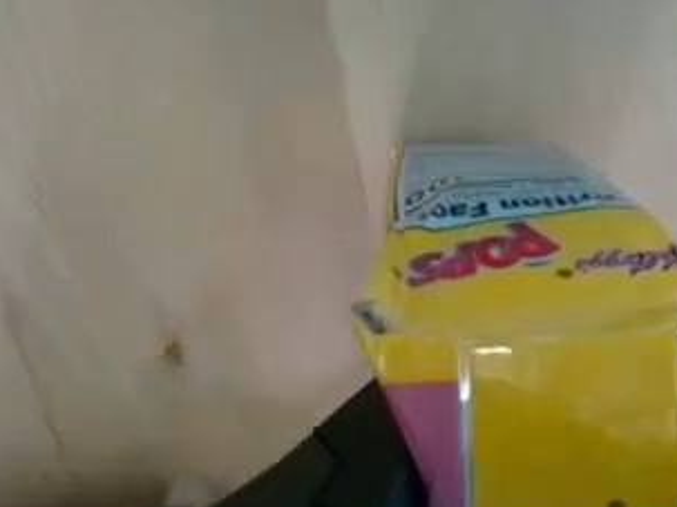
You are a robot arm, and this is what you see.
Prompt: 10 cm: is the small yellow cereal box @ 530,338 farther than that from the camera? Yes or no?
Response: No.

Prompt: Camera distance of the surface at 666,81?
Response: 18.7 cm.

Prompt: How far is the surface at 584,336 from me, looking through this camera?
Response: 6.6 cm.

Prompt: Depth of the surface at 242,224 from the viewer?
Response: 19.4 cm.

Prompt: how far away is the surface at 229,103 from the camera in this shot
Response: 18.5 cm.

